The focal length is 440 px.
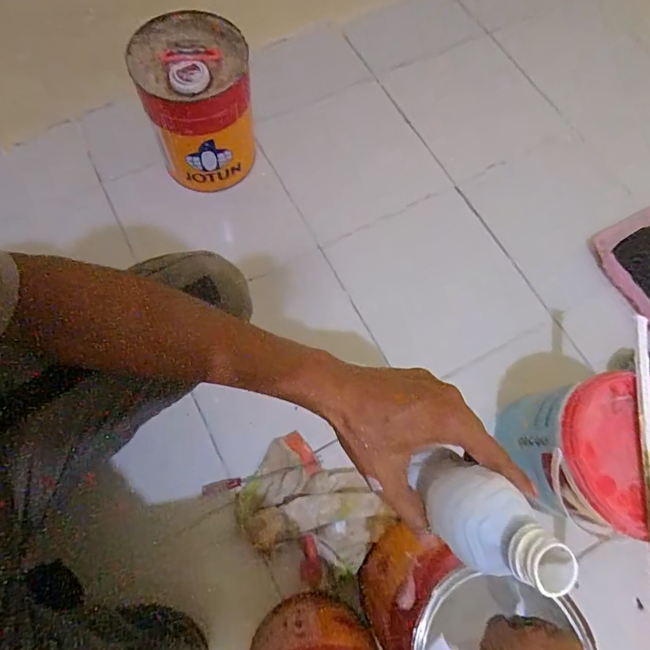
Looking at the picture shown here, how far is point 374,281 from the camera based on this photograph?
2.962 feet

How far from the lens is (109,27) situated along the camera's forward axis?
0.616 meters

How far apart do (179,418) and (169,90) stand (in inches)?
20.09

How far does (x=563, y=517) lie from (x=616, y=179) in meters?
0.696

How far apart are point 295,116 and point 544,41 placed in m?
0.511

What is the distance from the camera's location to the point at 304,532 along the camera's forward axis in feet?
2.123

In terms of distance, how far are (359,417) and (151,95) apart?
567mm

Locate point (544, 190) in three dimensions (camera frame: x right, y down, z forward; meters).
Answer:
(0.499, -0.309, 1.003)

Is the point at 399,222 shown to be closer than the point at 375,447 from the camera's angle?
No

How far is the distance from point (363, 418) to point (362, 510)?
38.3 cm

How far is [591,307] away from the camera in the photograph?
38.25 inches

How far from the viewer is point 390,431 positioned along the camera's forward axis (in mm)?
326

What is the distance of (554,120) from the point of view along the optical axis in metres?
0.912

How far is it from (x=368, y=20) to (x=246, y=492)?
0.922m

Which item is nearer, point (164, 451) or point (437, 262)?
point (164, 451)

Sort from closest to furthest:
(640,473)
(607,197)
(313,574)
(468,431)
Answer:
(468,431), (640,473), (313,574), (607,197)

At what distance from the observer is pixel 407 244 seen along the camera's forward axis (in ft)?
2.896

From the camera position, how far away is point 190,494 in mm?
680

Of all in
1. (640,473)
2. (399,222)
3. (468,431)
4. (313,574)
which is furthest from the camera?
(399,222)

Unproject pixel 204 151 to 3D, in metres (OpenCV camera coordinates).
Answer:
(-0.206, -0.297, 0.707)

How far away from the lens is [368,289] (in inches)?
35.42

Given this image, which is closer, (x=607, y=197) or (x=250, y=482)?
(x=250, y=482)

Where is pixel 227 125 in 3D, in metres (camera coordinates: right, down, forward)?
(-0.158, -0.322, 0.667)
